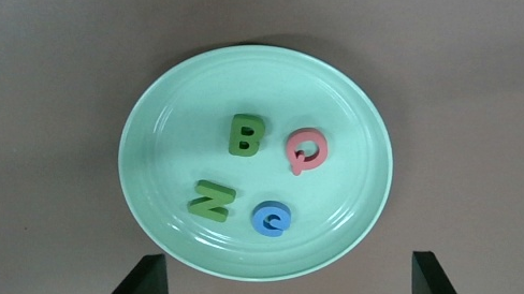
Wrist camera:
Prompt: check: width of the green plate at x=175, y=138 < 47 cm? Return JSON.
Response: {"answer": true}

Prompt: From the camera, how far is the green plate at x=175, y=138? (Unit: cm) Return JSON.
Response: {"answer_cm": 31.2}

